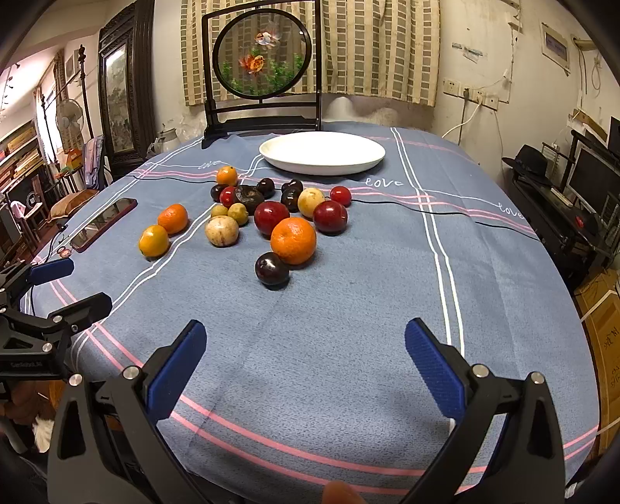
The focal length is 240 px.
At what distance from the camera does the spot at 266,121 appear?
about 62.1 cm
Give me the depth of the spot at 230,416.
about 11.7 cm
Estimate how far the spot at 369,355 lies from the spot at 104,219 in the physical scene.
about 47.9 cm
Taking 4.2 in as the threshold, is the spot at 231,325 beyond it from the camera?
yes
